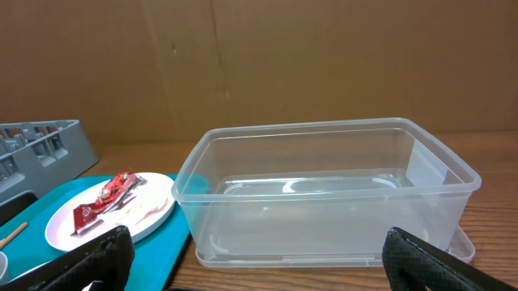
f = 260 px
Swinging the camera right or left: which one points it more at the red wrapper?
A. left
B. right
A.
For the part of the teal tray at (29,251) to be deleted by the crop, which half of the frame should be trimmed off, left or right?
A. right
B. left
B.
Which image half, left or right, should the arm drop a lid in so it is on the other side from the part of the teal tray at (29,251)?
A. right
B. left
A.
